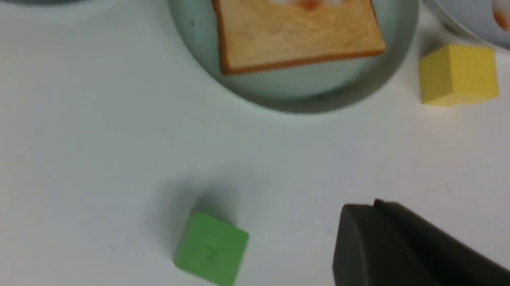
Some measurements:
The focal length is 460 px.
how wide the green cube is in millimeters? No need to be exact.
37mm
Say the depth of the green cube. Answer in millimeters. No need to be exact.
271mm
